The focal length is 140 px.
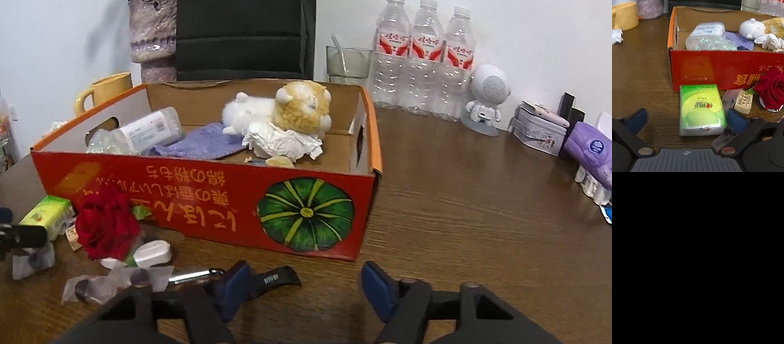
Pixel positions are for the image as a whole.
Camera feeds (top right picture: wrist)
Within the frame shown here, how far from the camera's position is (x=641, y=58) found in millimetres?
262

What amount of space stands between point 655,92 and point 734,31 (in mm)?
290

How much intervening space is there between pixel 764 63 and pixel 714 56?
0.072m

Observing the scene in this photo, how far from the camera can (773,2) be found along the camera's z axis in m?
0.456

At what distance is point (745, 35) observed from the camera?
313 millimetres

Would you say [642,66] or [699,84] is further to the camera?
[642,66]

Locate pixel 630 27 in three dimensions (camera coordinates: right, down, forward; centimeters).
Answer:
(-20.8, -17.9, 37.3)

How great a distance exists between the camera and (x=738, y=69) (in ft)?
0.581

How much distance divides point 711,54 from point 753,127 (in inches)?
3.77

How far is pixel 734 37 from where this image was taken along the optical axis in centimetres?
33.3

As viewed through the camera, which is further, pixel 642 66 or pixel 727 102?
pixel 642 66

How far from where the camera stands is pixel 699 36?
236 millimetres

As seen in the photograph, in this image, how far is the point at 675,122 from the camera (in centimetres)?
16.7

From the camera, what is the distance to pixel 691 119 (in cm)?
14.7

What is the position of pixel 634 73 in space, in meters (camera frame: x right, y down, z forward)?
(-0.110, -0.021, 0.229)

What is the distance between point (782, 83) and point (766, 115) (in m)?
0.049

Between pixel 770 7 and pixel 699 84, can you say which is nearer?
pixel 699 84
